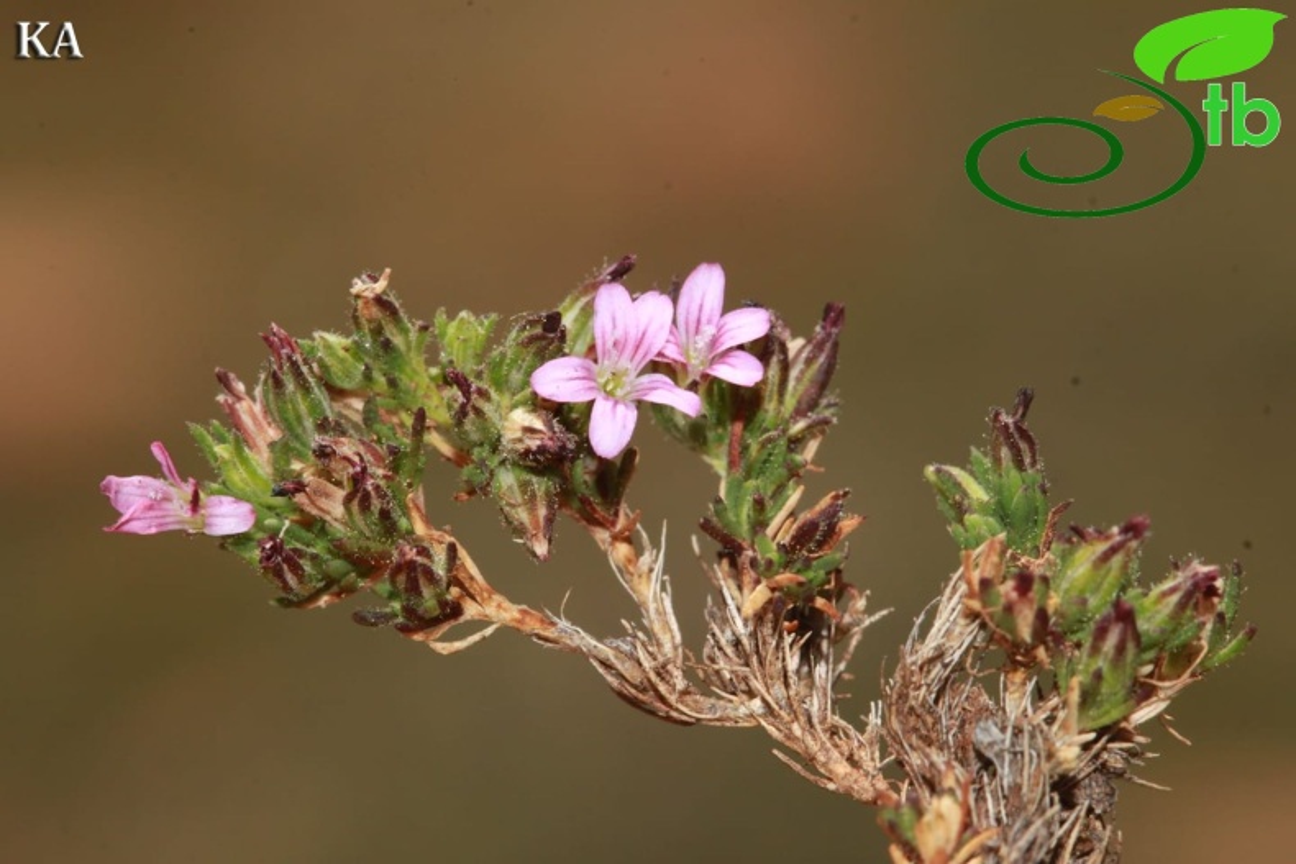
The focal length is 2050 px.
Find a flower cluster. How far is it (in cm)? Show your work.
Location: (653, 343)
Opposite edges: (548, 399), (762, 309)
Size in pixels = √((762 − 548)² + (399 − 309)²) = 232 px
Actual size ≈ 1.0 cm
Depth = focal length × actual size ÷ size in pixels = 2050 × 1.0 ÷ 232 = 8.8 cm
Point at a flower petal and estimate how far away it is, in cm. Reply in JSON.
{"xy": [153, 518], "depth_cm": 9.0}
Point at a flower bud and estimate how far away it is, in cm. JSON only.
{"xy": [1109, 668], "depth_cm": 8.4}
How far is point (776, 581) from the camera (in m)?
0.089
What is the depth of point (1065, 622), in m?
0.085
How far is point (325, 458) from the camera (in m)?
0.088
